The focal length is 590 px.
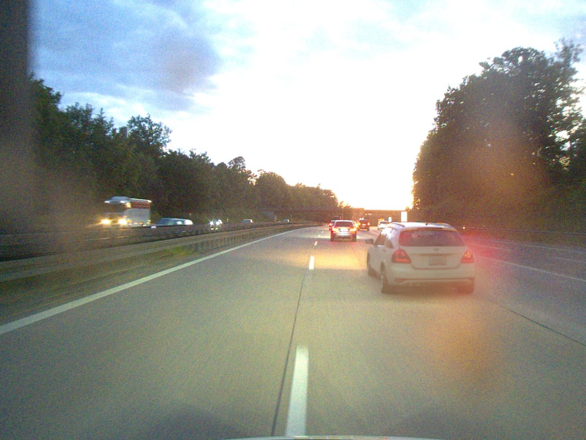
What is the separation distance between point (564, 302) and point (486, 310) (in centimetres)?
205

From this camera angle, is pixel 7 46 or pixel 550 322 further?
pixel 7 46

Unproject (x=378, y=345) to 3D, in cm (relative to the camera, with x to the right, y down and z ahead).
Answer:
(104, 145, 713)

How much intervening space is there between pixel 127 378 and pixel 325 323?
364cm

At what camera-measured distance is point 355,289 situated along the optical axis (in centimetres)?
1287

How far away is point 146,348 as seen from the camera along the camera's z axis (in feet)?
22.6

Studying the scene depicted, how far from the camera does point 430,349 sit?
272 inches

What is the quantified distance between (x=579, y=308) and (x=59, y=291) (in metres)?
9.87

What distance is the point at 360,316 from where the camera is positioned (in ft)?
30.3

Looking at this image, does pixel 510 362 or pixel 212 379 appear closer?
pixel 212 379

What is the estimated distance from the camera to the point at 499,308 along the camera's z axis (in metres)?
10.1

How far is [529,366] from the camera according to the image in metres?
6.12

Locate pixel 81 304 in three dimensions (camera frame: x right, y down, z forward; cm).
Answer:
(-366, 140, 1038)

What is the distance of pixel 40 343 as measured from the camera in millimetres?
7268

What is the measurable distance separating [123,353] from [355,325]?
3332 mm

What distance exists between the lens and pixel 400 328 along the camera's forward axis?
8.27m

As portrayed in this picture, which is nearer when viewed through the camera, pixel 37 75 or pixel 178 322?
pixel 178 322

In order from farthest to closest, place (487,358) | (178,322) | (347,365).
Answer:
(178,322)
(487,358)
(347,365)

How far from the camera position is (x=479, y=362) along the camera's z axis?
626 cm

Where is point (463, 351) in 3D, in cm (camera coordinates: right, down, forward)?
(199, 145, 686)

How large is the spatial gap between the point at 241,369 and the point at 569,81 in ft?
277

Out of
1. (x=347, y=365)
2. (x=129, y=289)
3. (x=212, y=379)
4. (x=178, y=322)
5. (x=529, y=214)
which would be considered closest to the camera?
(x=212, y=379)

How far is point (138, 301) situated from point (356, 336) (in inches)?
186
